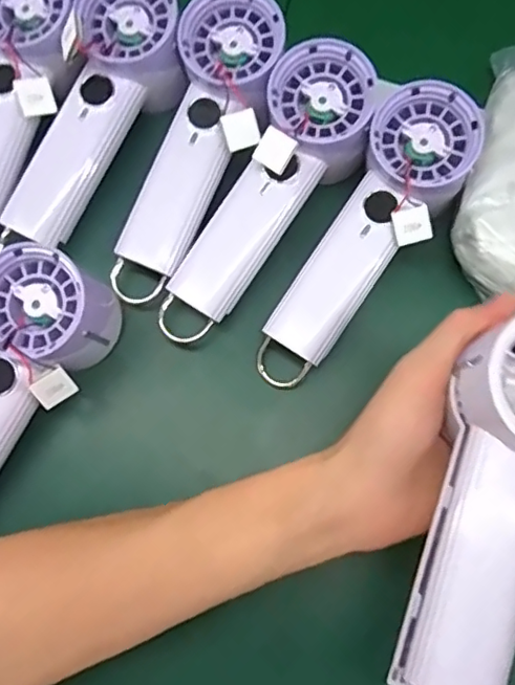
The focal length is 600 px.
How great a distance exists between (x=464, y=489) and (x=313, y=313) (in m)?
0.146

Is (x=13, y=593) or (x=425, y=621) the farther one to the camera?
(x=13, y=593)

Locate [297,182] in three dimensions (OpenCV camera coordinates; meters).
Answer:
(0.024, -0.095, 0.367)

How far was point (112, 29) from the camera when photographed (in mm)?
388

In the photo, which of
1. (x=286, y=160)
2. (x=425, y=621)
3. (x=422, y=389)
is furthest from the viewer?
(x=286, y=160)

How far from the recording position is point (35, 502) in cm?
37.2

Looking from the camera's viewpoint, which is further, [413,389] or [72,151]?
[72,151]

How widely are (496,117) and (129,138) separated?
0.232m

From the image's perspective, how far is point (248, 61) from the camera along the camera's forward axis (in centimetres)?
37.7

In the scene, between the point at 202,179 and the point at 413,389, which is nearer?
the point at 413,389

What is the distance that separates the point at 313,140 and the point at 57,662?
30.8 cm

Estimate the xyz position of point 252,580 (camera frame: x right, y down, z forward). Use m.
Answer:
(-0.002, 0.118, 0.291)

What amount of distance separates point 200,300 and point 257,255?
0.044 meters

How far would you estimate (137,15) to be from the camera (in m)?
0.384

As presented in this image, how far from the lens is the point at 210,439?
0.390 m

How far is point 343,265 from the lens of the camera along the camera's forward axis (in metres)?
0.358

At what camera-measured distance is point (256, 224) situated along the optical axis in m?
0.367

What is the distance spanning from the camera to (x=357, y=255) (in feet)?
1.173

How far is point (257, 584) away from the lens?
293 millimetres

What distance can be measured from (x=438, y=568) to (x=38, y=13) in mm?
390

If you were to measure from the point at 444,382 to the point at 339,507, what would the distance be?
7.6 cm

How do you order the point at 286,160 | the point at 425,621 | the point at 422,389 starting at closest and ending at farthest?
the point at 425,621 → the point at 422,389 → the point at 286,160

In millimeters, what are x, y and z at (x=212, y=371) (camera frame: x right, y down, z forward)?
(-29, 19, 393)
